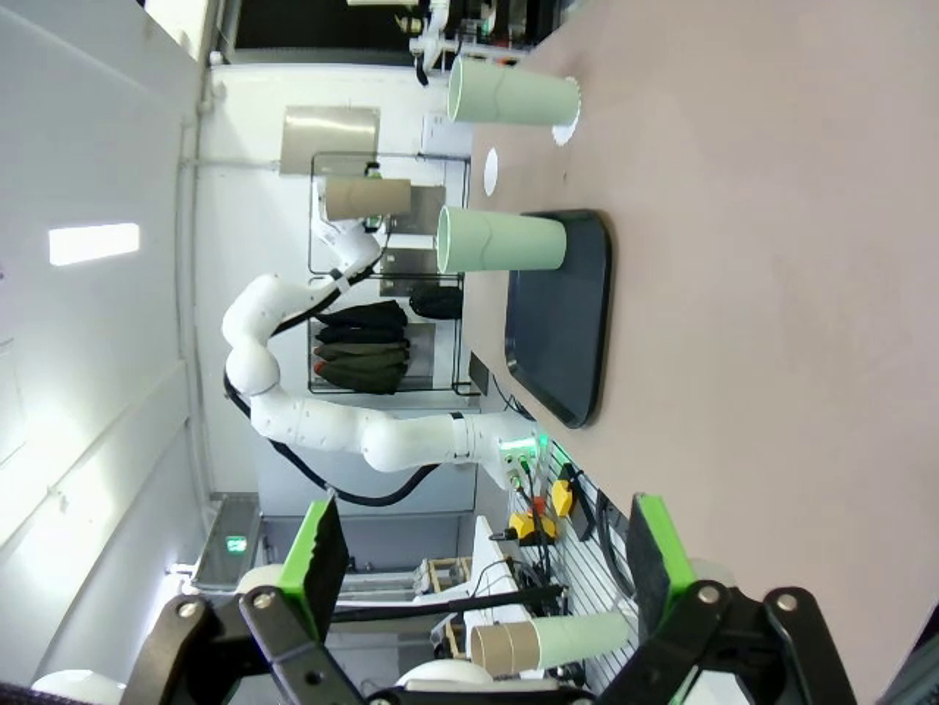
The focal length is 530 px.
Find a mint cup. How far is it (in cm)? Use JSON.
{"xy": [477, 241], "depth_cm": 63.4}
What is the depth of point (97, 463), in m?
2.30
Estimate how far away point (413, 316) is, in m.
4.63
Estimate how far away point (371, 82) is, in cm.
396.6
